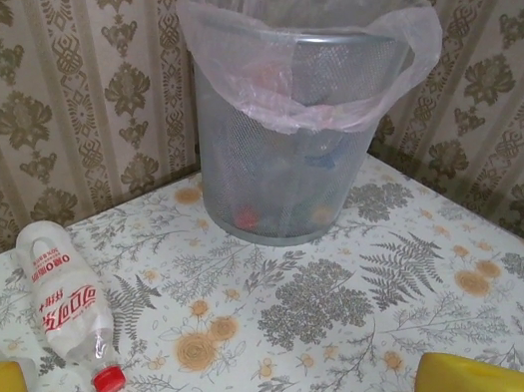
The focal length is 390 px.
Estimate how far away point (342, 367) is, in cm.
41.2
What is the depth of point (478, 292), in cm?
48.4
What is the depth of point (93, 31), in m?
0.45
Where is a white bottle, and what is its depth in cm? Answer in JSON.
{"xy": [67, 310], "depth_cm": 41.1}
